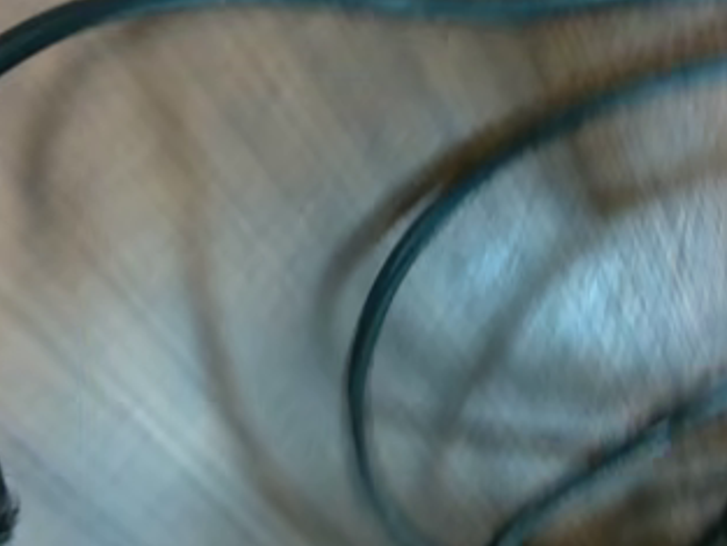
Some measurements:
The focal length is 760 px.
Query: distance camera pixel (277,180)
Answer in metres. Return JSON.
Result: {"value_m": 0.107}
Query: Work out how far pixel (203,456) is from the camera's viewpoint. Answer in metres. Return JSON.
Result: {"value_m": 0.140}
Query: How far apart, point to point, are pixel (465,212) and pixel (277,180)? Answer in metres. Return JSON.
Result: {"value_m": 0.028}
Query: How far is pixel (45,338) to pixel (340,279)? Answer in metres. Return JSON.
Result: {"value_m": 0.048}
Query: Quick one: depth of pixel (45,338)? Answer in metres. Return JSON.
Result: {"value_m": 0.122}
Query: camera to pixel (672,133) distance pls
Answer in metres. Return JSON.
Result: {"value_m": 0.106}
